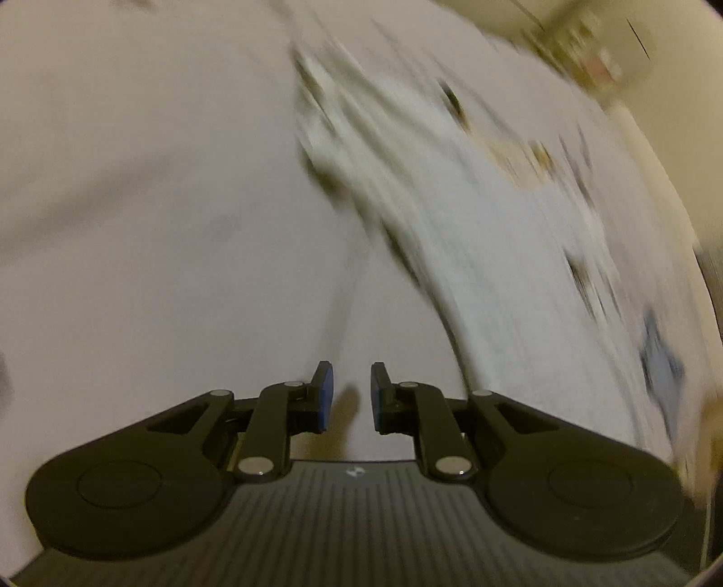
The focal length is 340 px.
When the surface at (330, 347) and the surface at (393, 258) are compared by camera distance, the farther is the surface at (393, 258).
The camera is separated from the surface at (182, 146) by 19 cm.
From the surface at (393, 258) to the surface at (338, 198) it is 6 cm.
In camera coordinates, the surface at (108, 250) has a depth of 15 cm.
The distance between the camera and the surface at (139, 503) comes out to 4 cm.
